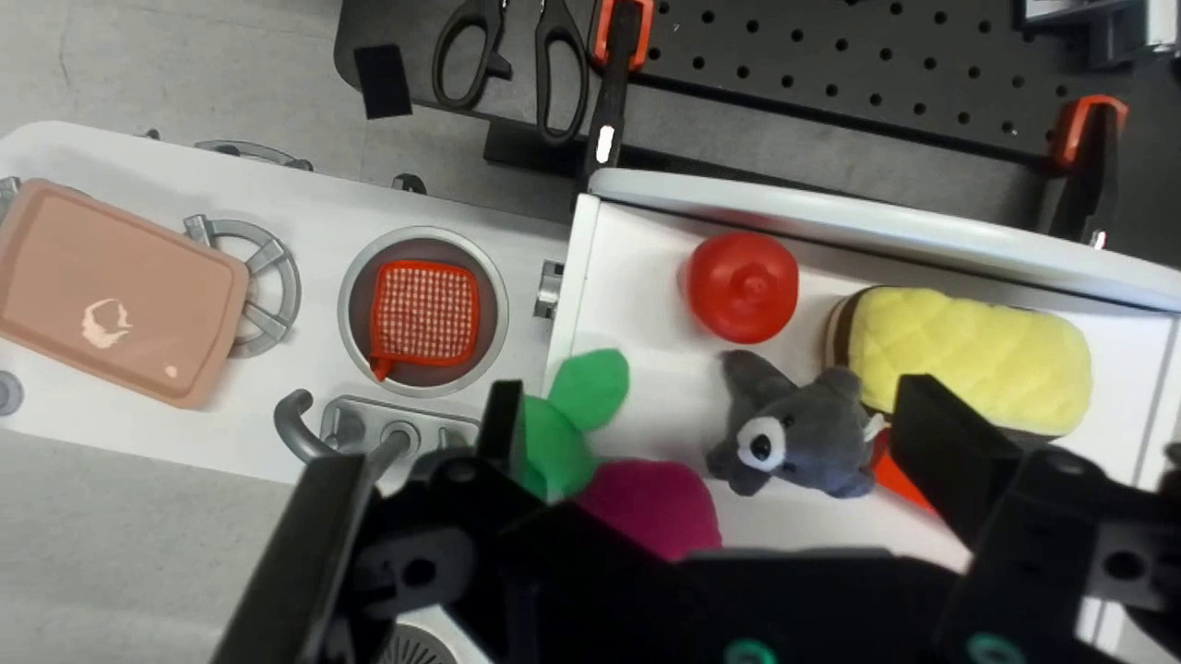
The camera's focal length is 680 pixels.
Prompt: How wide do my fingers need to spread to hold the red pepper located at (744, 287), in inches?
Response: The red pepper located at (744, 287): about 1.5in.

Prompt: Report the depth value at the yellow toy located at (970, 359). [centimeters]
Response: That's 22.7cm.

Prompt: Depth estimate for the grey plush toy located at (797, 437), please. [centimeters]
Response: Looks like 22.8cm.

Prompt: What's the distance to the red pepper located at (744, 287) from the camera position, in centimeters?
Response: That's 22.7cm.

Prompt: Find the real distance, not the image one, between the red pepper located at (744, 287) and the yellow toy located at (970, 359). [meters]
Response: Approximately 0.079m.

